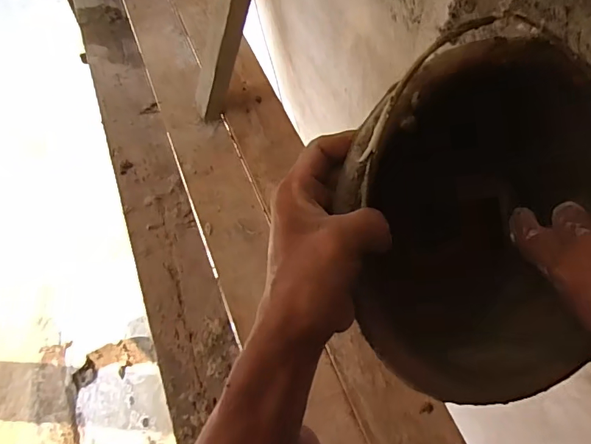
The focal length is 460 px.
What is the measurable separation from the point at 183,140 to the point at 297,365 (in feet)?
2.368

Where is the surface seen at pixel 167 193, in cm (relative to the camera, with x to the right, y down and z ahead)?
(-23.5, -5.6, 84.9)

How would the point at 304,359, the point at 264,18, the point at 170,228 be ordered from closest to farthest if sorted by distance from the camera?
the point at 304,359 → the point at 170,228 → the point at 264,18

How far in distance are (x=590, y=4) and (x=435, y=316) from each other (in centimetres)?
45.0

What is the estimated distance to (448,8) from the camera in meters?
0.771

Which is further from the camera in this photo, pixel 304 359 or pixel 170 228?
pixel 170 228

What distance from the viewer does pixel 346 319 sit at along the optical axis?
0.289 meters

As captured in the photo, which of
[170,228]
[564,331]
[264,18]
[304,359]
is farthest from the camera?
[264,18]

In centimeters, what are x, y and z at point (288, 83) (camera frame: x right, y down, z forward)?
(-3.3, -63.8, 205.0)

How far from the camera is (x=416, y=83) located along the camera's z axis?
280mm

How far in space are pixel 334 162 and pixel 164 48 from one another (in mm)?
898

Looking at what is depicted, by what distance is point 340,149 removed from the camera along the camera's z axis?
0.293 m

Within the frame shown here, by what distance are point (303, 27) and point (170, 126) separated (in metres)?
0.867

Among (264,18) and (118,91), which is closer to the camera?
(118,91)

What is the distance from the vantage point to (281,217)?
0.283 meters

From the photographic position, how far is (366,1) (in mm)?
1070

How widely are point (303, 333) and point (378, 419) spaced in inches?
17.87

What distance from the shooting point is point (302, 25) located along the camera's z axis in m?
1.606

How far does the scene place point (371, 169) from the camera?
0.900ft

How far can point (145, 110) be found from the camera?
95.3 centimetres

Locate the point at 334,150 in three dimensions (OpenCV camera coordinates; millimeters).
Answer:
(25, -47, 292)

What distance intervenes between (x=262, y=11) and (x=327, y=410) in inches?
64.15
